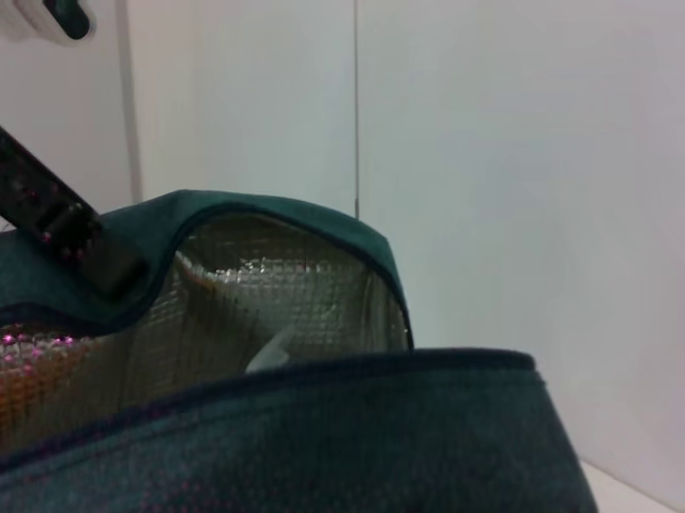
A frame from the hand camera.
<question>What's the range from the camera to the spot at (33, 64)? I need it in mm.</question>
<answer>1264 millimetres</answer>
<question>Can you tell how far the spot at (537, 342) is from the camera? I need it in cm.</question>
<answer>45.8 centimetres</answer>
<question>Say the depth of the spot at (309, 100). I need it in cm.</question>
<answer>65.6 centimetres</answer>
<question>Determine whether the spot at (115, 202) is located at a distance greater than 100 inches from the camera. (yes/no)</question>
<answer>no</answer>
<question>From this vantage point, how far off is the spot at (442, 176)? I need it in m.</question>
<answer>0.503 metres</answer>
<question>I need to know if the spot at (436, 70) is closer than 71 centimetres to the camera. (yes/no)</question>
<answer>yes</answer>
